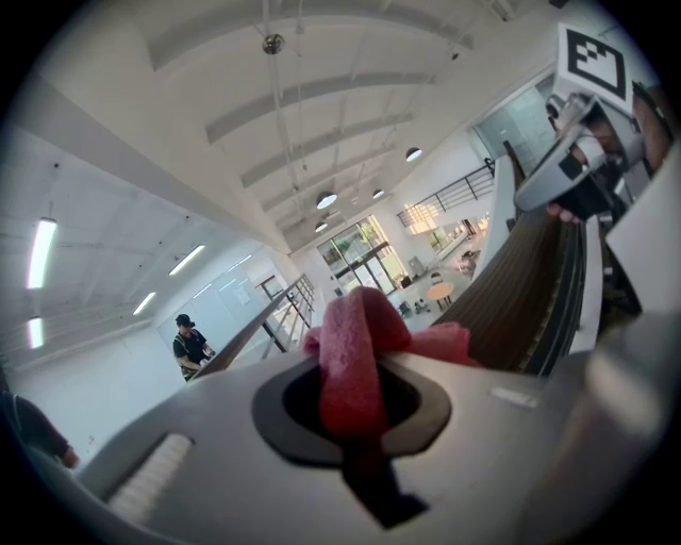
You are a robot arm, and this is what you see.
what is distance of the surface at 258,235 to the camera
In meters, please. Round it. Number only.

2.8

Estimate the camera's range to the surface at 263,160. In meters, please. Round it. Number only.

3.0

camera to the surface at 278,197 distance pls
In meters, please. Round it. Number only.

4.7

